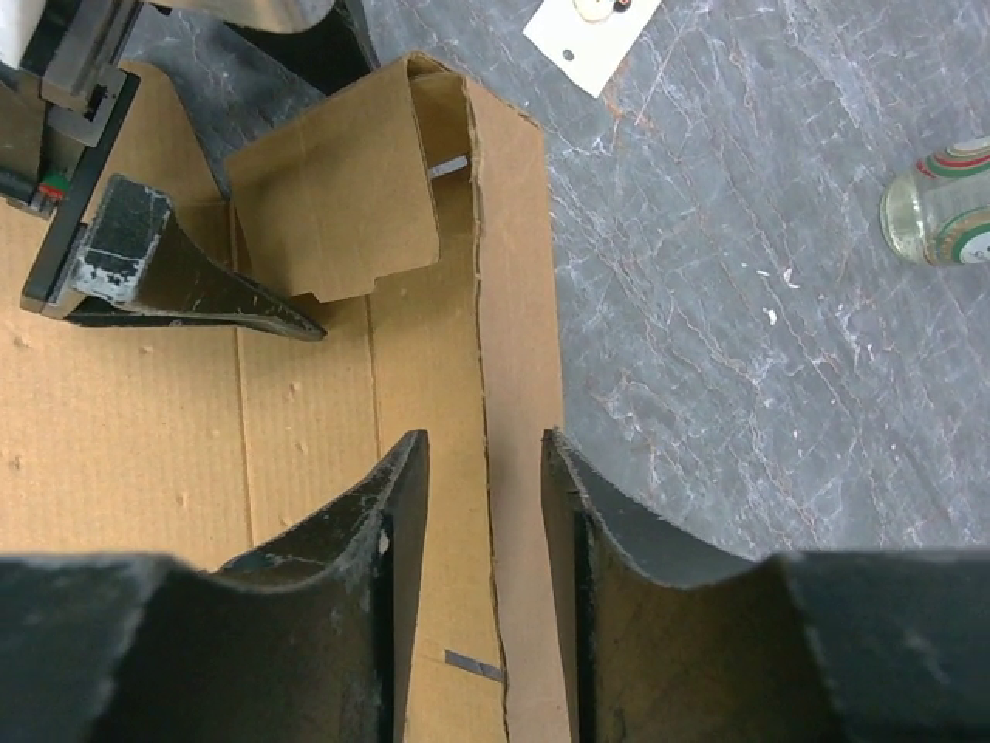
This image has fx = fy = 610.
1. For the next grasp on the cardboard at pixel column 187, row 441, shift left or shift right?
left
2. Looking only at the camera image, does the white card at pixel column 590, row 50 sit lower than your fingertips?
no
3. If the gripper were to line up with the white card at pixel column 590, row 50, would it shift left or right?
right
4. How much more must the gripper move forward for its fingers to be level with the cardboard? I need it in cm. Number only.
3.8
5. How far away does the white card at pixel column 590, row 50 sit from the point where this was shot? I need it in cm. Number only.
28.0
